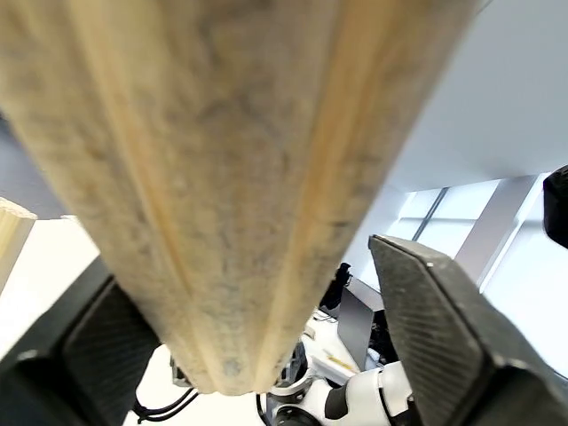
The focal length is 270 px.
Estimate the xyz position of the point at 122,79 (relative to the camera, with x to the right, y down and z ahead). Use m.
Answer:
(-0.019, -0.017, 0.031)

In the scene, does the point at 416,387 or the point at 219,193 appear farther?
the point at 416,387

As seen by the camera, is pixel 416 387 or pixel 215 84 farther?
pixel 416 387

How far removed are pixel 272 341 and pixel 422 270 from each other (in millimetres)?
45

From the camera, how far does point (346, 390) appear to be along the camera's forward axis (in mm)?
307

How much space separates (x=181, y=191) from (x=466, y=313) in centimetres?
5.7

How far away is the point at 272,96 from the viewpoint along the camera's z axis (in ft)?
0.112

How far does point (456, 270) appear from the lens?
0.065 m

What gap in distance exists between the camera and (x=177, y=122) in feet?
0.112

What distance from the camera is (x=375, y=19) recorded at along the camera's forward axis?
0.031m

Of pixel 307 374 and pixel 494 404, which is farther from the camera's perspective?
pixel 307 374

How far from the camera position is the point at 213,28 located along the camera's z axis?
0.096 feet

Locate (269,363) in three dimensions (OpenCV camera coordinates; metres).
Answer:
(-0.005, 0.045, 0.089)

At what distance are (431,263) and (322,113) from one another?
0.048 metres

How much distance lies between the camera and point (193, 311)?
0.064m

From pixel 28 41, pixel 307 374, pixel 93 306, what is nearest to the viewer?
pixel 28 41

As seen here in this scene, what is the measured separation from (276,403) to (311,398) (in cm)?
5.0

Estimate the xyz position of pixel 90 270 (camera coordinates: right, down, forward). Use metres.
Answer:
(-0.045, 0.010, 0.063)

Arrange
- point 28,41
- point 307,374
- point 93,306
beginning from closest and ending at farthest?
point 28,41, point 93,306, point 307,374

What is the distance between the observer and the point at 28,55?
0.097ft

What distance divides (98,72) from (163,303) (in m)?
0.047

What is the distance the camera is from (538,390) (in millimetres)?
41

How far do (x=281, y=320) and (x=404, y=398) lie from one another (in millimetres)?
261
